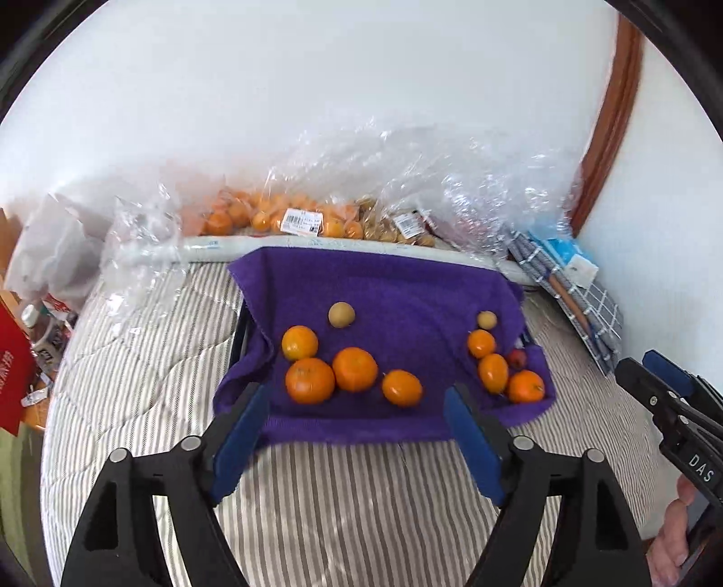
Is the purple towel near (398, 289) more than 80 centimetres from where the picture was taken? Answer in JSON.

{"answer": false}

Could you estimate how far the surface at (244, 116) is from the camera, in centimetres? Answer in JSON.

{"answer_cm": 32.3}

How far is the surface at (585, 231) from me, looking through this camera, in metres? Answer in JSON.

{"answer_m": 0.507}

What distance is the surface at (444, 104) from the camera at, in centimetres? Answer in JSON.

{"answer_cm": 35.2}

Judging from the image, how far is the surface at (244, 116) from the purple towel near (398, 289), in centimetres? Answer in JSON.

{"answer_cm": 35.4}

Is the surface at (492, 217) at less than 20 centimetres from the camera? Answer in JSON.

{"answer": false}

